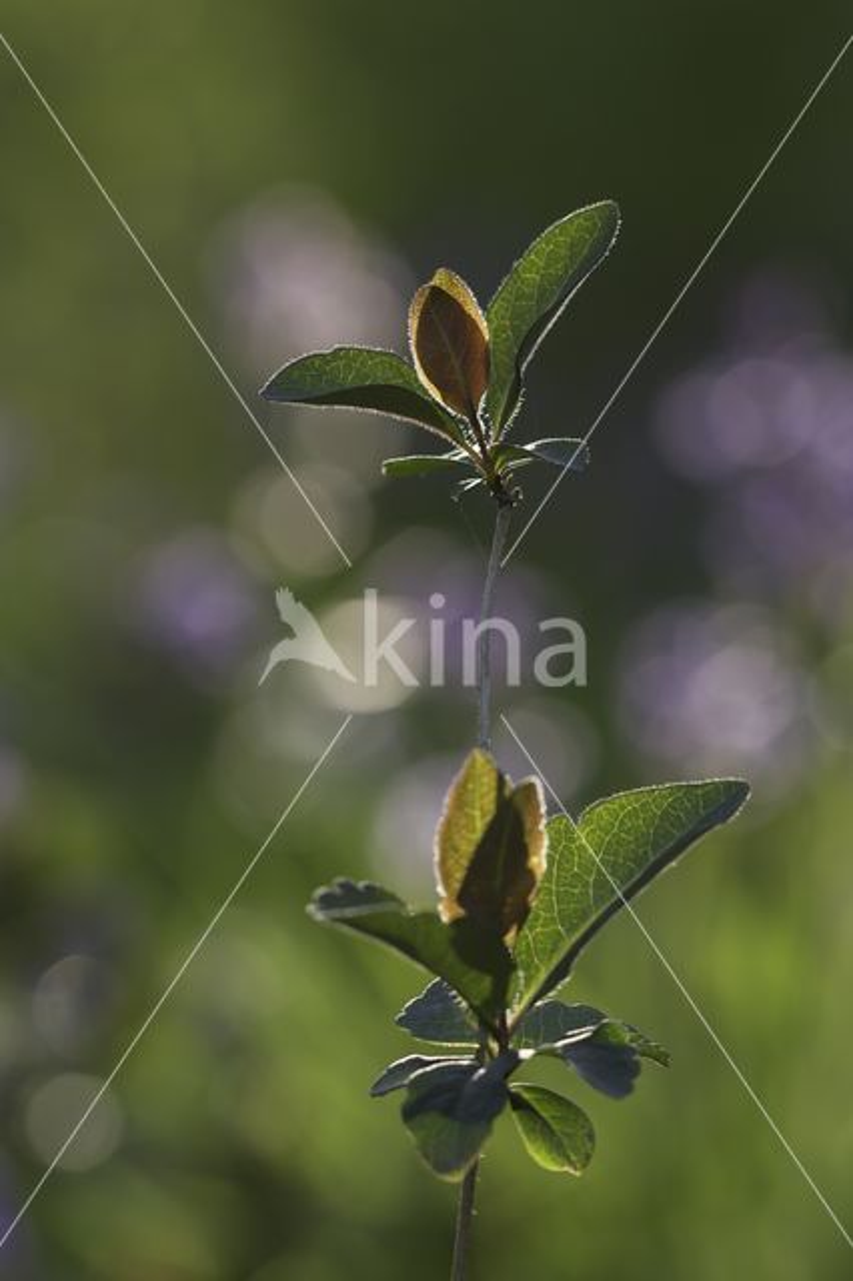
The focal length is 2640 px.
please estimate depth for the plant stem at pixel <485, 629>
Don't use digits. Thirty-two centimetres.
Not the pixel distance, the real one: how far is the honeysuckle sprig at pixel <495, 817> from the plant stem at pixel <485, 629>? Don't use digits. Three centimetres.
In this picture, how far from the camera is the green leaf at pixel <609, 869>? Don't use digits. Thirty-five centimetres.
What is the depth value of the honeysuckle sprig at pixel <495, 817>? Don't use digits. Thirty-four centimetres.
